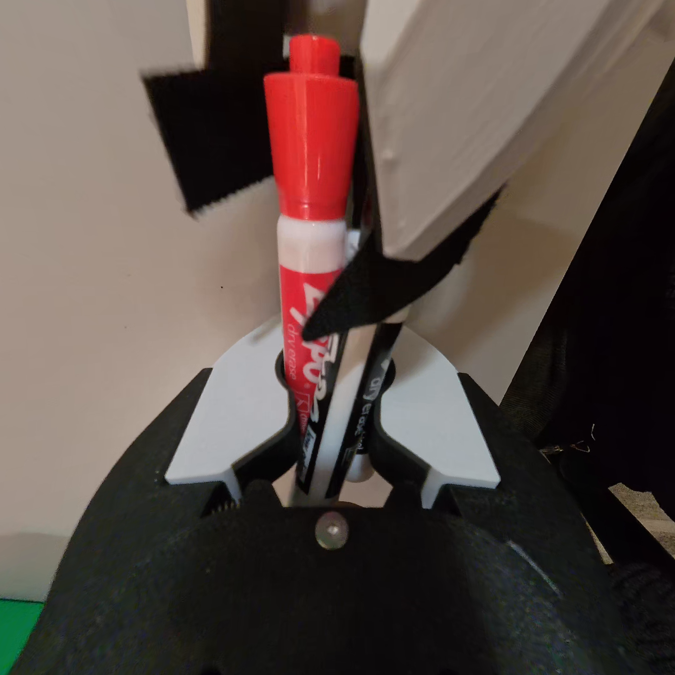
<question>In this photo, does the point at (624, 262) lie less than 300 millimeters from the point the shot was taken from? Yes or no?</question>
<answer>yes</answer>
<question>What's farther from the viewpoint: the point at (538, 214) or the point at (643, 178)?</question>
<answer>the point at (643, 178)</answer>
<question>The point at (11, 638) — depth?</question>
<answer>205 millimeters</answer>
<question>Estimate how far from the lens the point at (135, 55) is.</question>
<answer>102 millimeters</answer>
<question>Tell me the distance from the camera to the point at (326, 323).</question>
<answer>62 millimeters</answer>
<question>What's the distance from my viewpoint to the point at (632, 631)?</question>
<answer>159 millimeters</answer>
<question>Estimate the real-world distance between the point at (643, 178) and the point at (632, 631).</question>
<answer>282 millimeters</answer>
